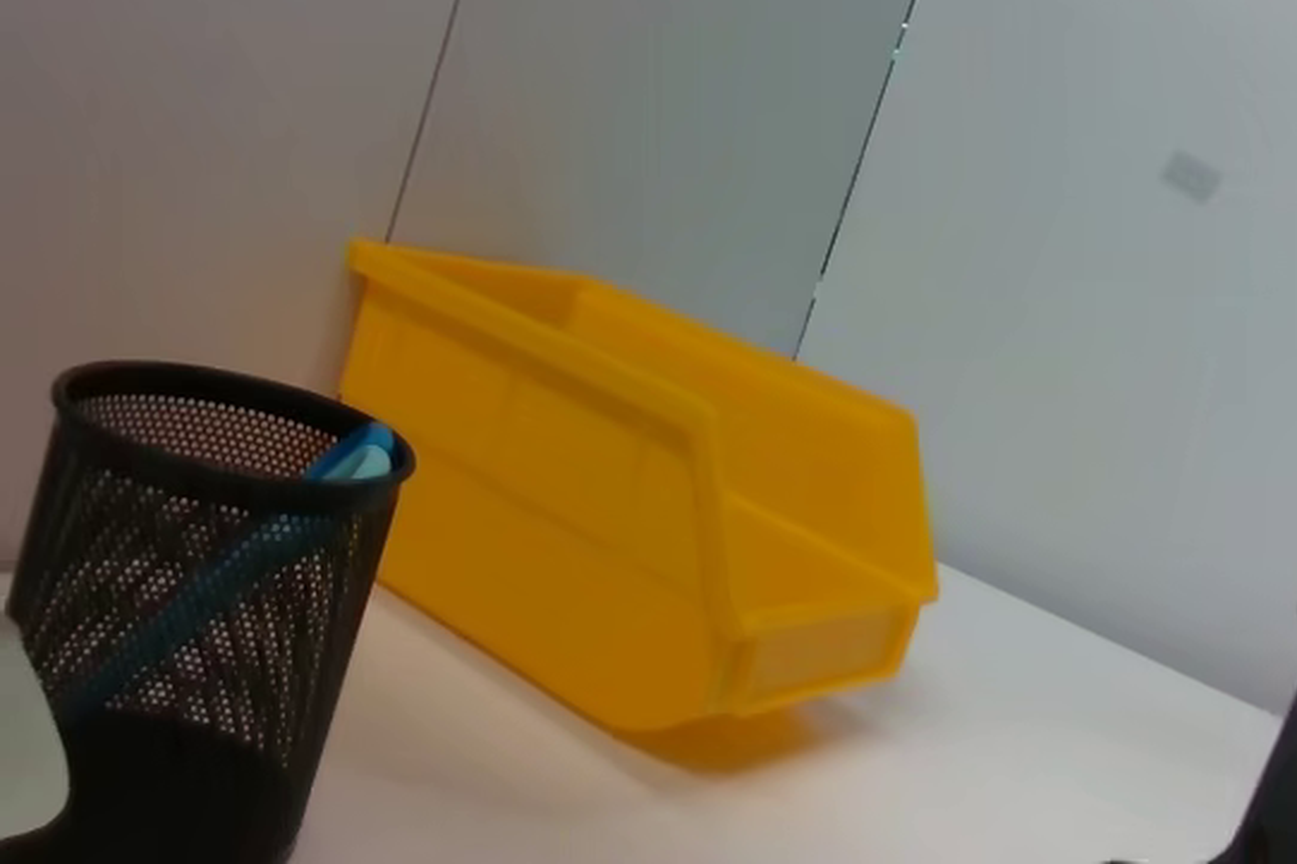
Straight-line distance, the pen holder at (195, 577) to the yellow bin at (656, 515)? (in metres)
About 0.176 m

Could a parallel gripper set to 0.39 m close around the yellow bin?
Yes

what is distance of the yellow bin to the camera
(in metres)
About 0.467 m

Estimate how far from the lens the pen holder is. (in metres)
About 0.316 m

